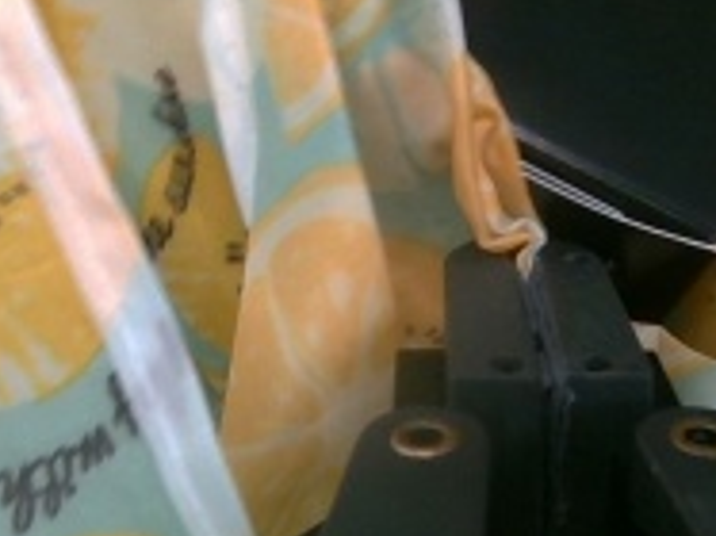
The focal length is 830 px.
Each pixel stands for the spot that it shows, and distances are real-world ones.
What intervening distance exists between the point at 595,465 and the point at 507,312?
0.02 metres

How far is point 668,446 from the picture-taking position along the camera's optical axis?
66 mm

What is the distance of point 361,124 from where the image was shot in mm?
104

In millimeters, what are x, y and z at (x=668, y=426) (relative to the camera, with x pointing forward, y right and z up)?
(69, 27, -14)

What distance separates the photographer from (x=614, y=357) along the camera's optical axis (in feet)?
0.25

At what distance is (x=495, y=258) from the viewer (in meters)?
0.09

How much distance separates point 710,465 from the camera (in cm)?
6.4

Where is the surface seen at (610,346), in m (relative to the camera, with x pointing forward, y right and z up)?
(0.076, 0.024, -0.007)

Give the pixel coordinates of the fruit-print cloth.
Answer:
(495, 204)

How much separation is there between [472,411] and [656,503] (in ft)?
0.06

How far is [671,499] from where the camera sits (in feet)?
0.20

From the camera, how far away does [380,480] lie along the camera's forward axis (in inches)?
2.50

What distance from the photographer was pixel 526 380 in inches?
2.88
